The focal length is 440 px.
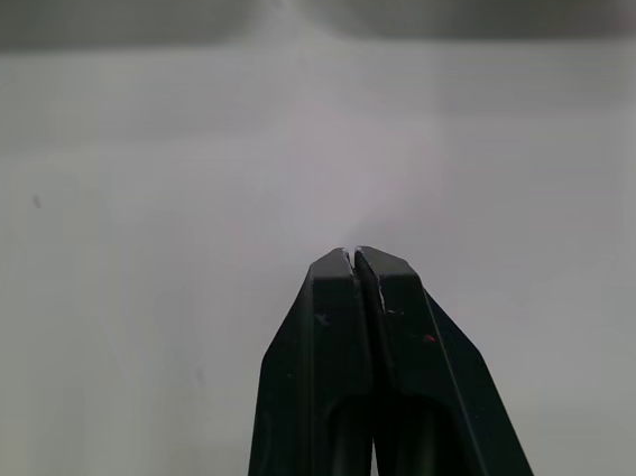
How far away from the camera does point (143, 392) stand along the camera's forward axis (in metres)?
0.085

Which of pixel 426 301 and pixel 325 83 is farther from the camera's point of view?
pixel 325 83

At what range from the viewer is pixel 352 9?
98 millimetres

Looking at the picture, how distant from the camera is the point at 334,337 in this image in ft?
0.203

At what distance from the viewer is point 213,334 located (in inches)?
3.45

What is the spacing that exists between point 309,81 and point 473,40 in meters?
0.042

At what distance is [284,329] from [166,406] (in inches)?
1.43

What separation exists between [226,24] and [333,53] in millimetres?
24

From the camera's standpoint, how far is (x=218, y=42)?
93 millimetres

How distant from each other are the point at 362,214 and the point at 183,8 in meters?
0.058

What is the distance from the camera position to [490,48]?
104 mm

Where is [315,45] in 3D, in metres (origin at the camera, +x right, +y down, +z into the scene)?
(-0.001, -0.044, 0.098)

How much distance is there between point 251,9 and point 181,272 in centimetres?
5.9

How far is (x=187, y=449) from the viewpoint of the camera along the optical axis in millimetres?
84

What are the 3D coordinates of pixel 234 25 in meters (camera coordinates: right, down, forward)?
(-0.018, -0.047, 0.094)

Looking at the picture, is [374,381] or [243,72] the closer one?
[374,381]

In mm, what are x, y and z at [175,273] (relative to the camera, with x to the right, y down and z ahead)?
(-29, 7, 89)

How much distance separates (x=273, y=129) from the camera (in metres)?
0.095

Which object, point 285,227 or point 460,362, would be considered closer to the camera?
point 460,362

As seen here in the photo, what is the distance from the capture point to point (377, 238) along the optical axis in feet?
0.316
